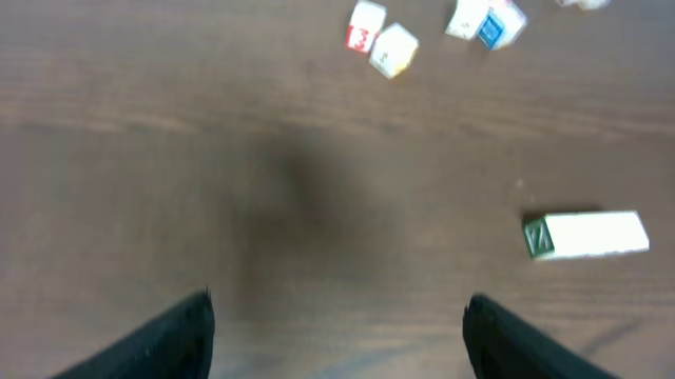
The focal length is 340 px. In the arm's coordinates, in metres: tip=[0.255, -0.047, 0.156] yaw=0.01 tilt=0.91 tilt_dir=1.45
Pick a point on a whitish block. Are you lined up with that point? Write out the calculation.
Whitish block: at (594, 233)
Going straight down, the gripper lands at: (300, 335)
Gap right in the picture ≈ 0.230 m
Gap up in the picture ≈ 0.078 m
Picture right, in the arm's axes = (cos(yaw), sin(yaw)) = (cos(0.01), sin(0.01)) = (1.000, 0.010)
Picture up, in the arm's axes = (-sin(yaw), cos(yaw)) = (-0.010, 1.000)
Move = gap right × picture right + gap up × picture up = 0.230 × (1.000, 0.010) + 0.078 × (-0.010, 1.000) = (0.229, 0.080) m
Goal = tip + move = (0.255, -0.047) + (0.229, 0.080) = (0.484, 0.033) m
Distance to move = √(0.229² + 0.080²) = 0.243 m
Lined up (within 0.02 m)? 0.243 ≥ 0.02, so no
